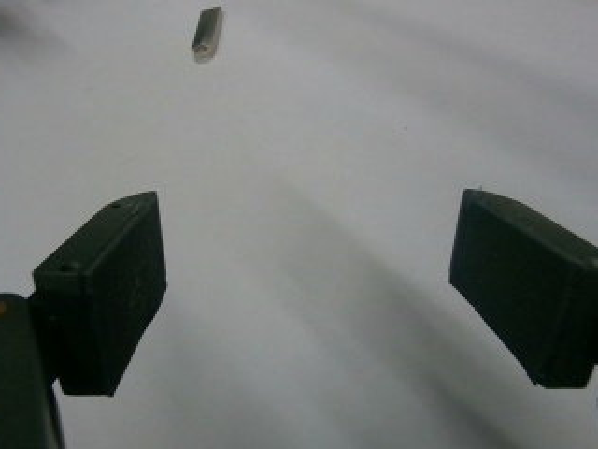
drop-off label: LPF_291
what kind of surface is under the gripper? A plain whitish surface
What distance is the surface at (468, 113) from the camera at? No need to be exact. Around 165 mm.
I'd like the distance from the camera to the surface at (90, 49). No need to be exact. 250 mm or so.
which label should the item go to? It should go to LPF_291.
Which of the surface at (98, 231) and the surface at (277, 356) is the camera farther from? The surface at (277, 356).
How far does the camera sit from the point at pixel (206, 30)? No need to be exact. Approximately 226 mm.
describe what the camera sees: Two black gripper fingers are open over a pale, mostly empty surface, with a small metallic-looking object near the top left.
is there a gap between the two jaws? Yes, they're apart
